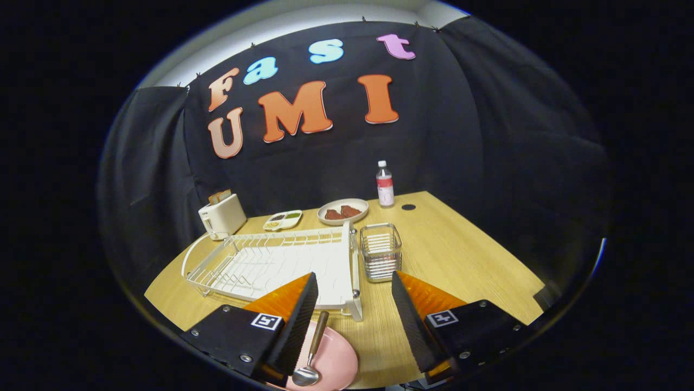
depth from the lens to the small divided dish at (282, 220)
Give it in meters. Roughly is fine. It's 0.66 m away.
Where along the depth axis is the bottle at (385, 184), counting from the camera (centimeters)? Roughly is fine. The depth is 60 cm.
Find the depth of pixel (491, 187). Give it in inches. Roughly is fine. Depth: 27 in.
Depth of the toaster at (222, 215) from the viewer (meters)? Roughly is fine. Roughly 0.56 m from the viewpoint.
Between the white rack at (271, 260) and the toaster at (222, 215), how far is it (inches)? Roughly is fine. Close to 14 in.
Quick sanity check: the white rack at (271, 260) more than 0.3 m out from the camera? Yes.
